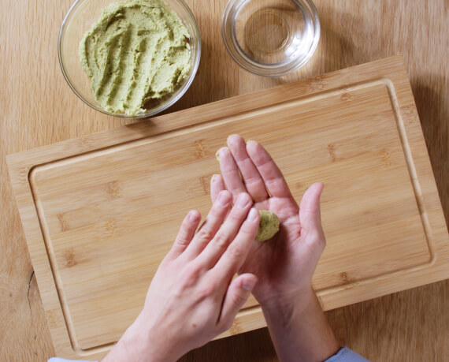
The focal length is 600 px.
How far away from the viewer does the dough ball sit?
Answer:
65.6 centimeters.
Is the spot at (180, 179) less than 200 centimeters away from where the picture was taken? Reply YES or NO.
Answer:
YES.
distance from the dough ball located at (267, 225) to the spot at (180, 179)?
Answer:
14.8 centimeters.
